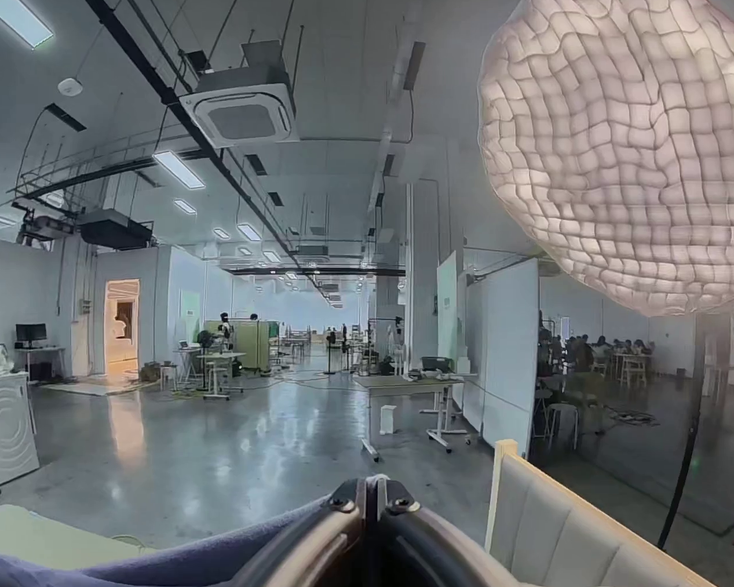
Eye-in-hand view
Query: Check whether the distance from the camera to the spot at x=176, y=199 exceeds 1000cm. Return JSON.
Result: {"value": false}
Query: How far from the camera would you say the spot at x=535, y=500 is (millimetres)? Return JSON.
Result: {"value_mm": 612}
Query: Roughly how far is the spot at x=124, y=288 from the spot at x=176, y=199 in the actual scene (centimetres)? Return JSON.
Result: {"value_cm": 231.6}
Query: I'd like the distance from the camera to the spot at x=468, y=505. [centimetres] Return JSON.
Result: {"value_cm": 185.2}
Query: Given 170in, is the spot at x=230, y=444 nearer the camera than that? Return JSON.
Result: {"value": true}
